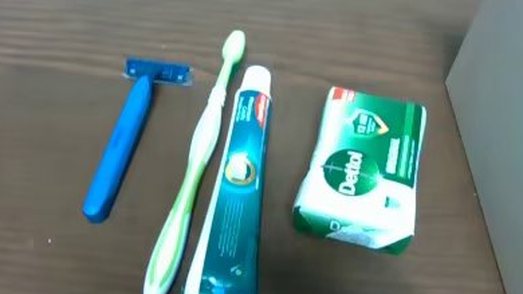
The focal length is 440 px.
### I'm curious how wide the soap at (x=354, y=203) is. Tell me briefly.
That'd be about 5.2 centimeters.

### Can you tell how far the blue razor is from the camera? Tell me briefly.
Estimated at 27.4 centimeters.

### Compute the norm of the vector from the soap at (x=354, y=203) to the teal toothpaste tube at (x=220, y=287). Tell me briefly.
Straight line: 7.2 centimeters.

